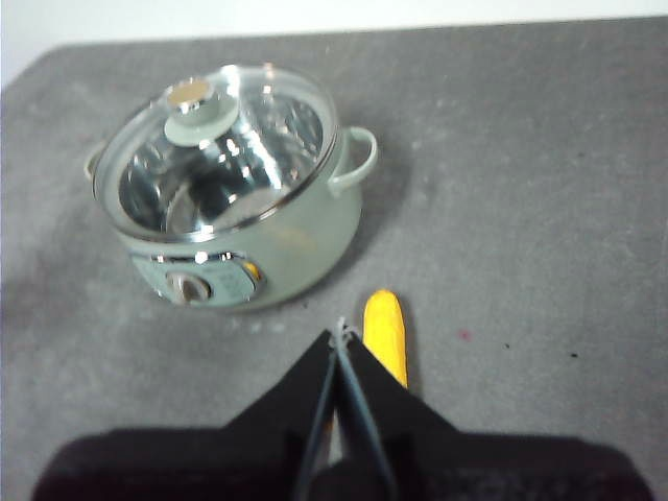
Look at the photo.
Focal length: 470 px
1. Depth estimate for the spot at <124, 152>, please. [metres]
0.465 metres
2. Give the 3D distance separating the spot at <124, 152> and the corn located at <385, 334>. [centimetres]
30.9 centimetres
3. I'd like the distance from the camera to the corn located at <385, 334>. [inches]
16.1 inches
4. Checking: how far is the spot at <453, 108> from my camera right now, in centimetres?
60.8 centimetres
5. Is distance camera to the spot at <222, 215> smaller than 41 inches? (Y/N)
Y
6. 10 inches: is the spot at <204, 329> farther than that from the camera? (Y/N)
Y
